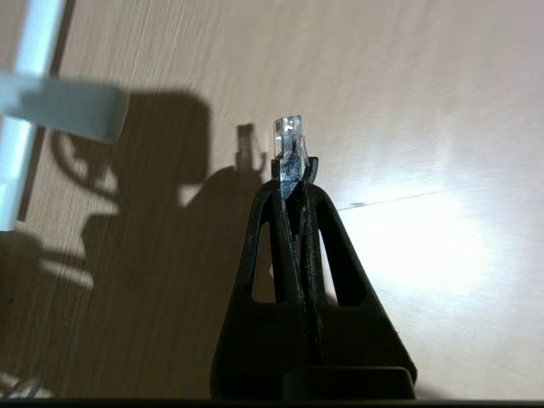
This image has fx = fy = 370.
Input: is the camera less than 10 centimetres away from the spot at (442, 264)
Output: no
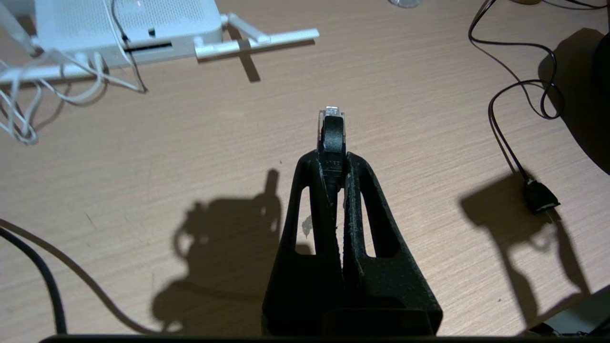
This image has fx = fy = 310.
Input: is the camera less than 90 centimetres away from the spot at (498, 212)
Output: yes
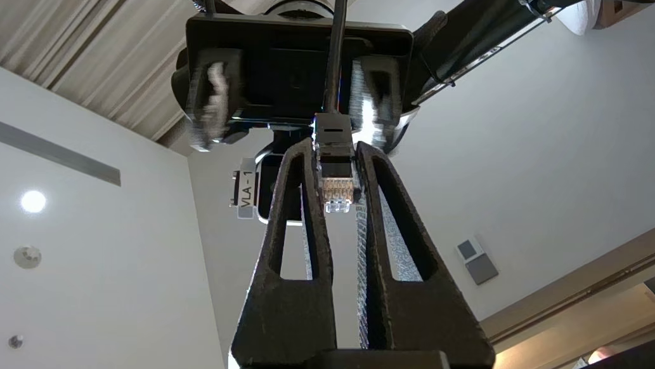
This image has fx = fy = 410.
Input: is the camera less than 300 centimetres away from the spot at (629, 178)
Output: yes
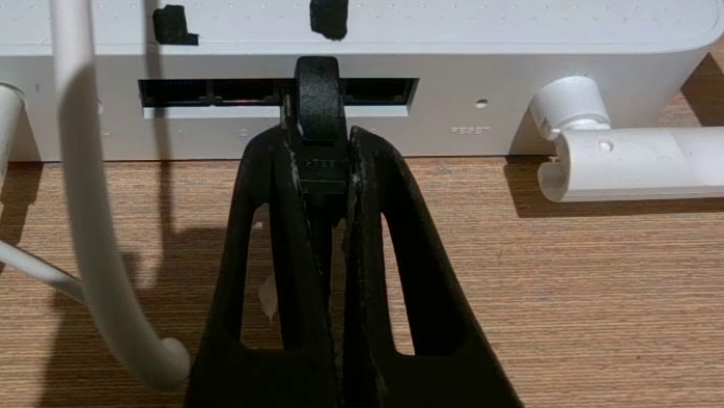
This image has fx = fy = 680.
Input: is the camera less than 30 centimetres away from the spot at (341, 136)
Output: yes
